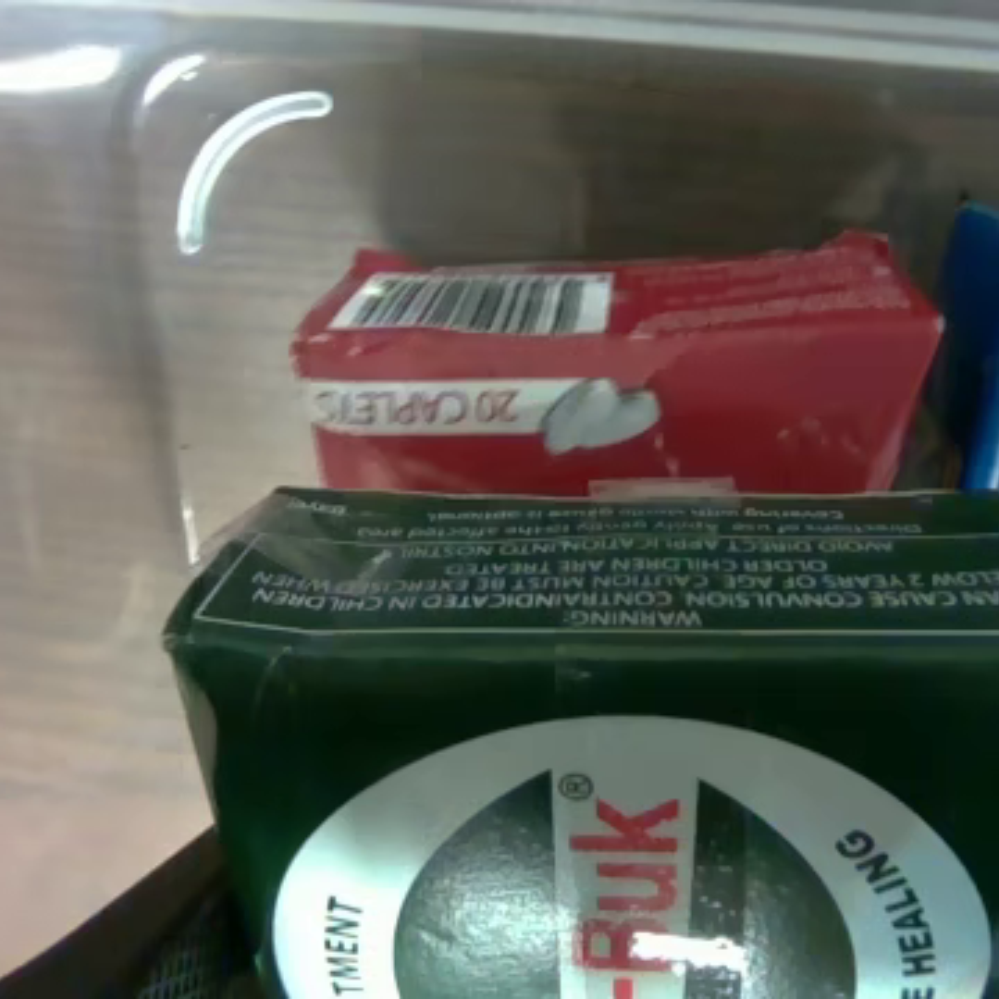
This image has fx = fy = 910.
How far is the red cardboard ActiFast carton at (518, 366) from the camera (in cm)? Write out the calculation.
Physical size: about 6.5 cm
Edges: (298, 369), (928, 362)
Apparent size = sqrt((928 - 298)^2 + (369 - 362)^2) = 630 px
Distance = focal length * physical size / apparent size = 910 * 6.5 / 630 = 9.4 cm
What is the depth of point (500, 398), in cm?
9.1
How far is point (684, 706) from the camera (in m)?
0.06
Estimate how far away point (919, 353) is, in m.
0.09
